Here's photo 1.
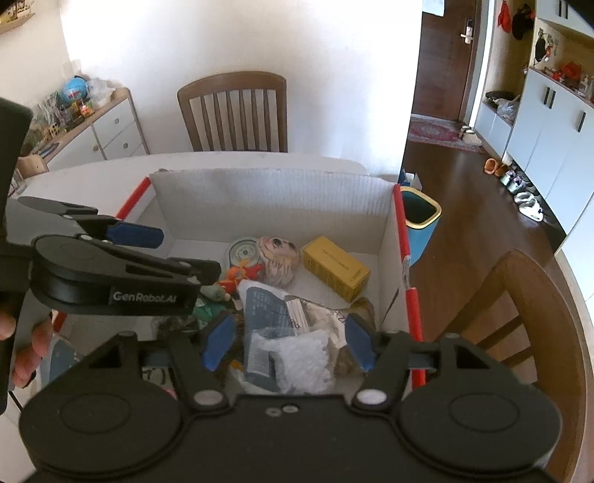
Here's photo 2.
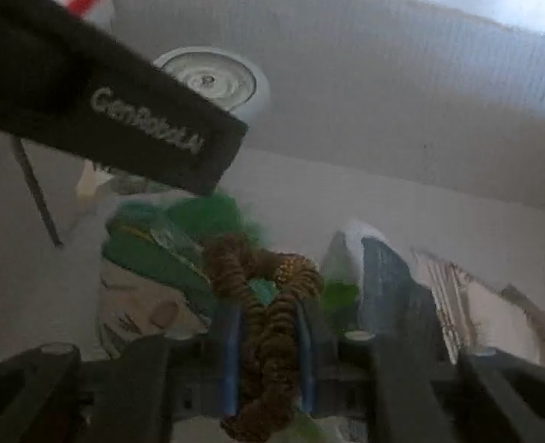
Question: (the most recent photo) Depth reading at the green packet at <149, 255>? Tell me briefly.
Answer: Looks like 219 millimetres.

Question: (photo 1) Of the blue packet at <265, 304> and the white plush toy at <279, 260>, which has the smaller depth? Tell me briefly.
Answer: Going with the blue packet.

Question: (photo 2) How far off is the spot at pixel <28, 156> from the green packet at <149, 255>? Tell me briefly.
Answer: roughly 73 millimetres

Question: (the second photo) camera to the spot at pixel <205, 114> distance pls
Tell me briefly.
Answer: About 102 millimetres from the camera.

